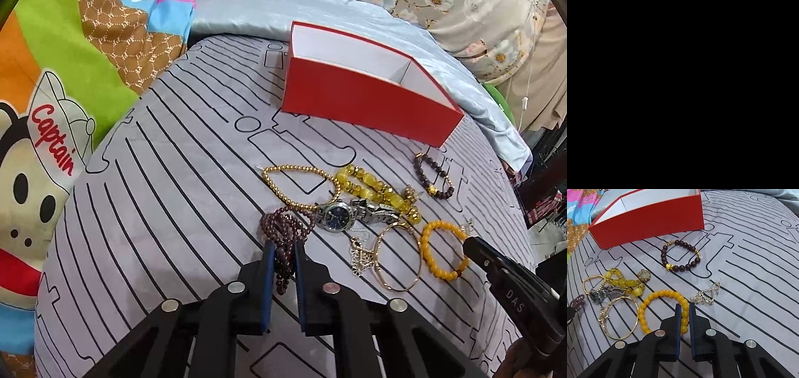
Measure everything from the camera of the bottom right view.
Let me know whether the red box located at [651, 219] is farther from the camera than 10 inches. No
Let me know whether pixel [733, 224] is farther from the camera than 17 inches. No
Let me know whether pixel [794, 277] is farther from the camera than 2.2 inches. Yes
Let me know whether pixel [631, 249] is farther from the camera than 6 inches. Yes
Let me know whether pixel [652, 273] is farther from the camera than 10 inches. No
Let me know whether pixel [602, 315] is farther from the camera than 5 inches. Yes
